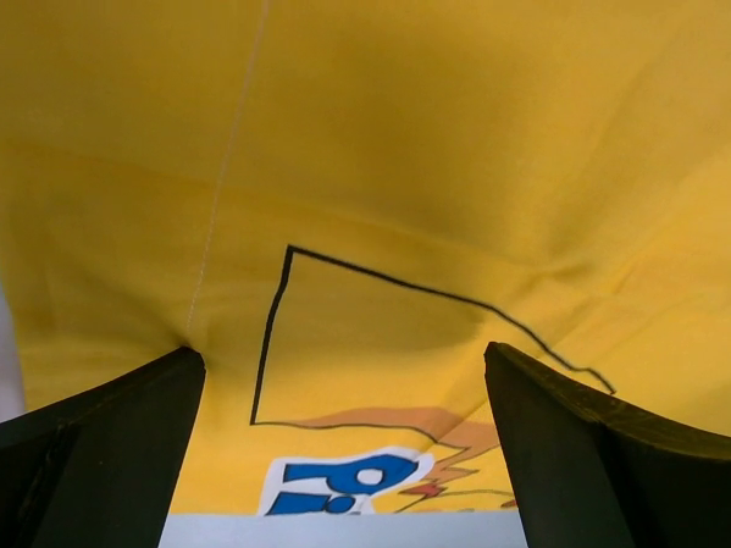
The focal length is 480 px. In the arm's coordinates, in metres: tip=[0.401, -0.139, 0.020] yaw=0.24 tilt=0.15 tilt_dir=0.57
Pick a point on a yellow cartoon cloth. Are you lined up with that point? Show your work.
Yellow cartoon cloth: pixel (333, 195)
Going straight down, the gripper lands at: (341, 351)
Gap right in the picture ~ 0.000 m
Gap up in the picture ~ 0.057 m
Picture right, in the arm's axes = (cos(yaw), sin(yaw)) = (cos(0.24), sin(0.24)) = (0.971, 0.238)
Picture up, in the arm's axes = (-sin(yaw), cos(yaw)) = (-0.238, 0.971)
Move = gap right * picture right + gap up * picture up = 0.000 * (0.971, 0.238) + 0.057 * (-0.238, 0.971) = (-0.014, 0.055) m
Goal = tip + move = (0.401, -0.139) + (-0.014, 0.055) = (0.387, -0.084) m
Distance to move = sqrt((-0.014)**2 + 0.055**2) = 0.057 m
Lined up (within 0.02 m)? 0.057 >= 0.02, so no
